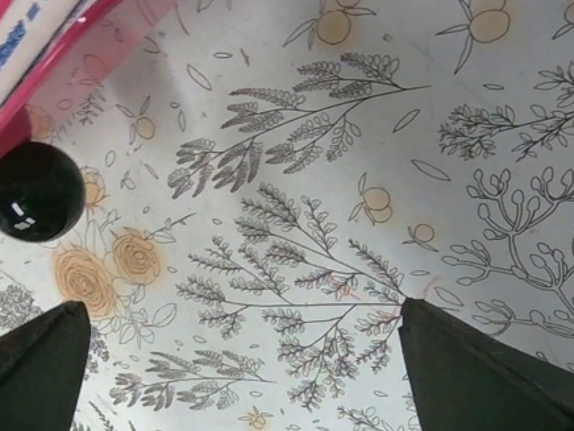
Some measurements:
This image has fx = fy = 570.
Compared with pixel column 494, row 390, pixel column 398, row 183 is farther from the lens by 106 mm.
Ranking pixel column 154, row 411 and pixel column 353, row 385 by depth, the farther comes out as pixel column 154, row 411.
The distance of pixel column 310, row 179 from pixel column 494, row 390 is about 128 mm.
Going straight from pixel column 548, row 174 to pixel column 398, row 183 covers 46 mm.
